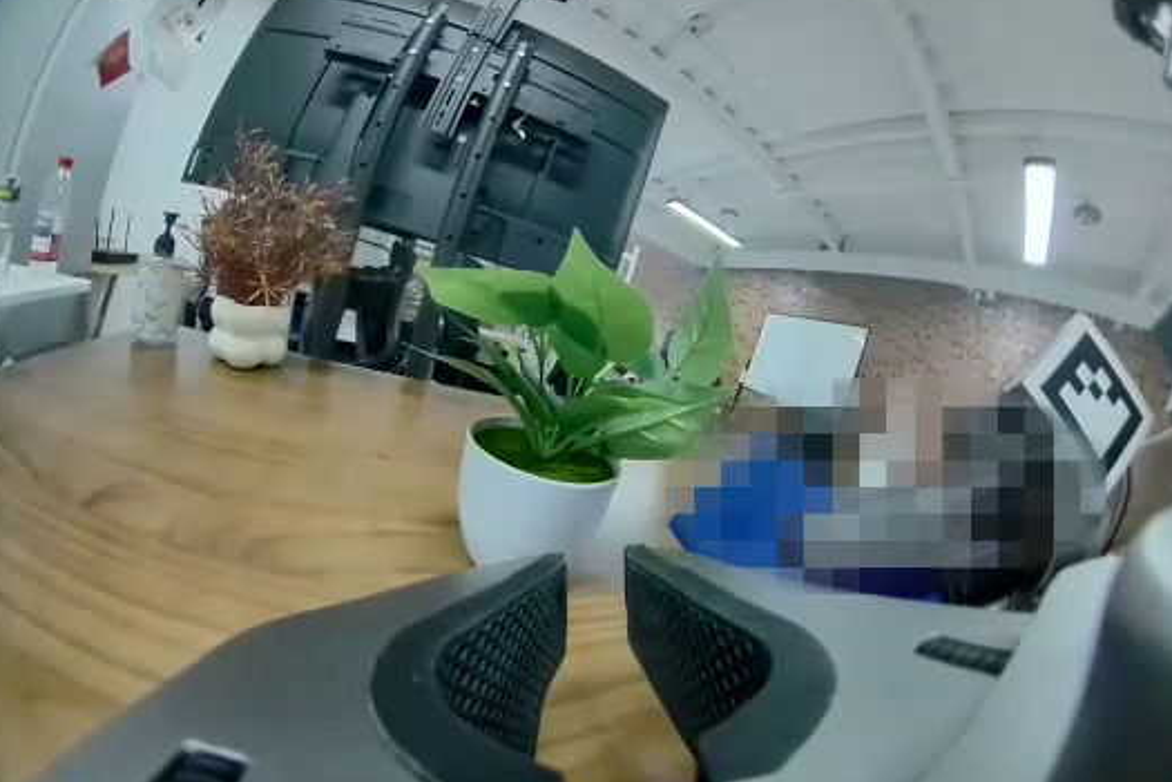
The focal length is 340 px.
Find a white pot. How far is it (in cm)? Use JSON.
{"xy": [514, 512], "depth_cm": 16.4}
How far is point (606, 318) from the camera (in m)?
0.155
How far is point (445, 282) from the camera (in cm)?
14.1
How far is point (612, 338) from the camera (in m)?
0.160
